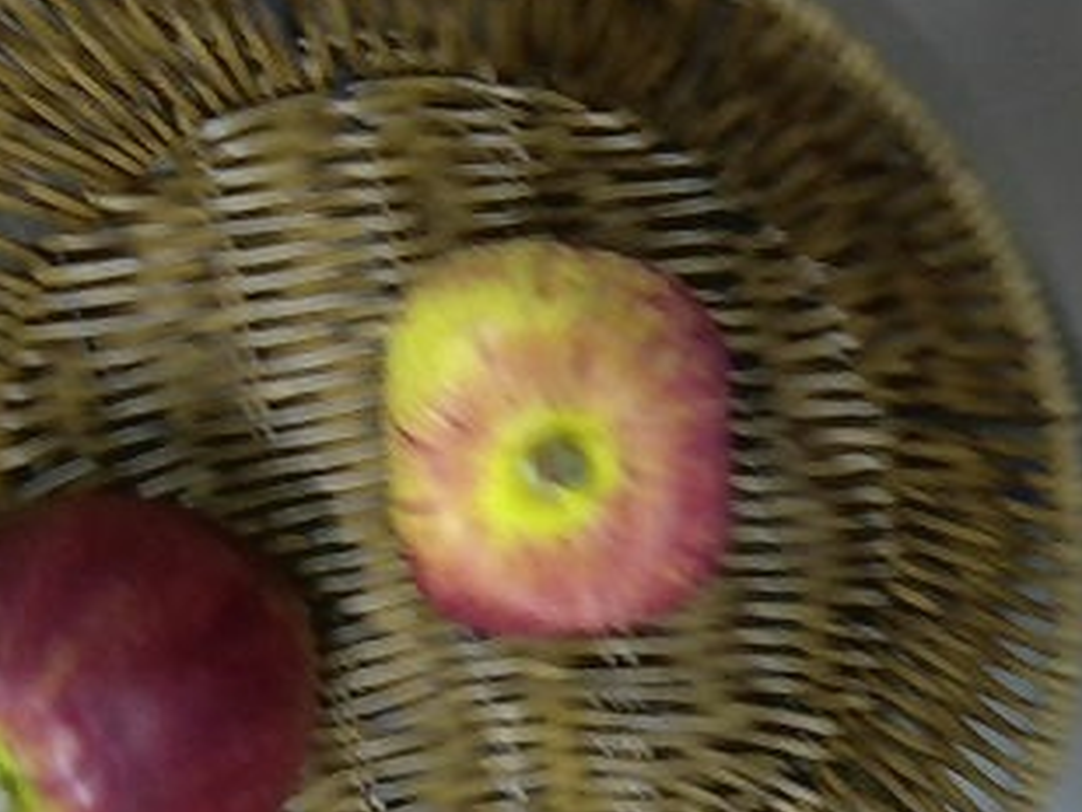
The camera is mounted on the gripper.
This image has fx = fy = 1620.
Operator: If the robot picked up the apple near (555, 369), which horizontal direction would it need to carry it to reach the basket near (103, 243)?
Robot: left
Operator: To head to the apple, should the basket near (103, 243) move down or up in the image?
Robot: down
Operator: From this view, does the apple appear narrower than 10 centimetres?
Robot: yes
